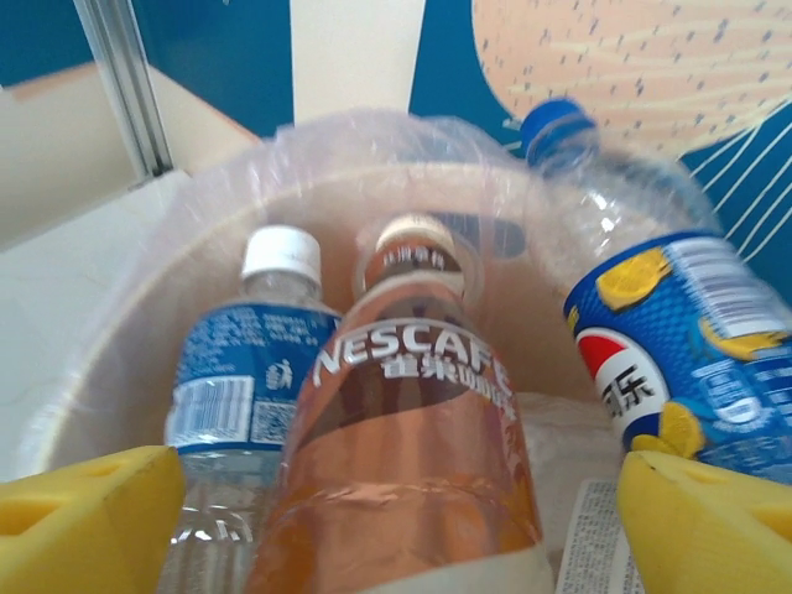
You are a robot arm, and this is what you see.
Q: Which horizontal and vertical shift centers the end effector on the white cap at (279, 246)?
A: left by 0.047 metres, then up by 0.005 metres
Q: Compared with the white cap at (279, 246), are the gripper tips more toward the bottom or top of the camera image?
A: bottom
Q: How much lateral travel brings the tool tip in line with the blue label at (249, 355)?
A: left by 0.046 metres
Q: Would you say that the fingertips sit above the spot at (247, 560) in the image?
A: yes
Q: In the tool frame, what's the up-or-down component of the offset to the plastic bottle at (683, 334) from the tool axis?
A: up by 0.004 metres
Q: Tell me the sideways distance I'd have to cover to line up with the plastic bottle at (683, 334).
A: right by 0.078 metres
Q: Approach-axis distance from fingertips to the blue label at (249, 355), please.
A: 0.054 metres
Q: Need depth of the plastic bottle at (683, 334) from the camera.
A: 0.132 metres
